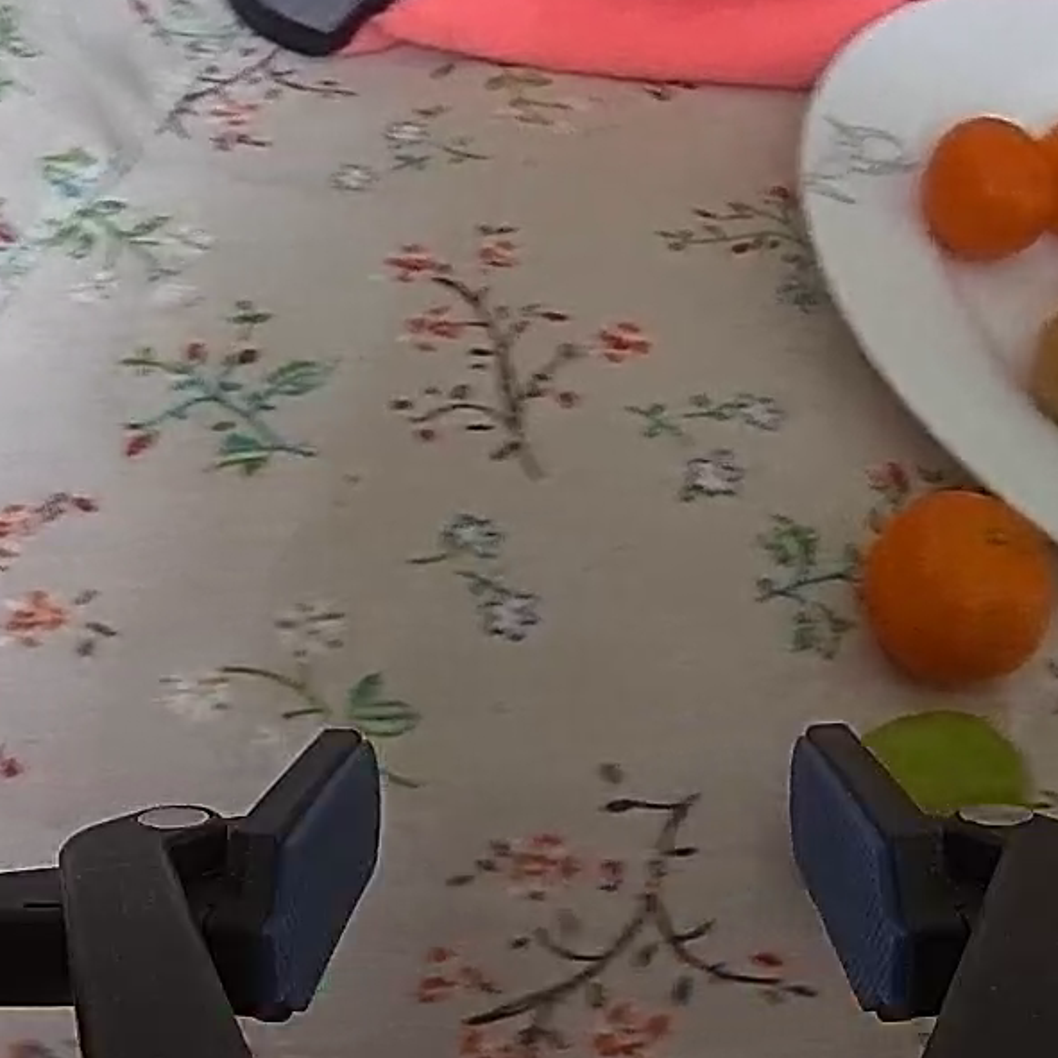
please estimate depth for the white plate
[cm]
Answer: 32.3
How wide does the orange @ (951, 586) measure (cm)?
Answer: 3.3
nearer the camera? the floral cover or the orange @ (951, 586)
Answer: orange
